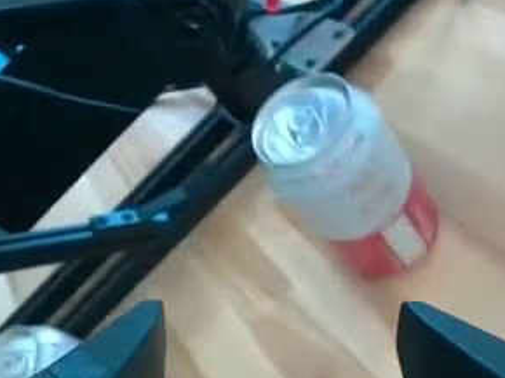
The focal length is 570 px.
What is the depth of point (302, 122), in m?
0.274
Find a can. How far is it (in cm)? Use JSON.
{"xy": [343, 180], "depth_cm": 26.8}
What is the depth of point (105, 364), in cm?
7.8
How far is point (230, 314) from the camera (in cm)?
40.7
